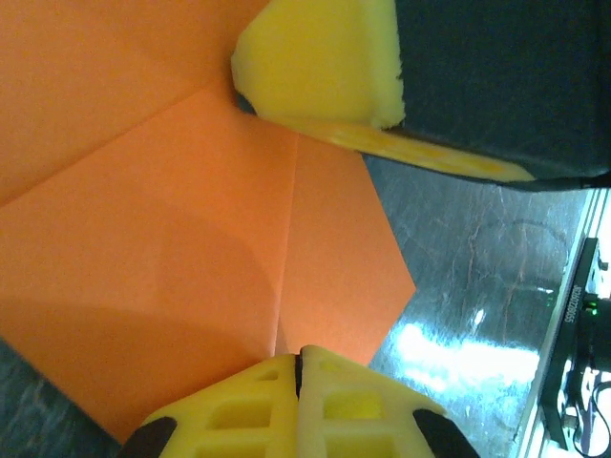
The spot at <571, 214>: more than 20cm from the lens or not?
Yes.
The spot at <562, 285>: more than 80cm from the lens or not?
No.
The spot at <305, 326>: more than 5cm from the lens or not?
Yes.
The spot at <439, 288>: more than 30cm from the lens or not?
No.
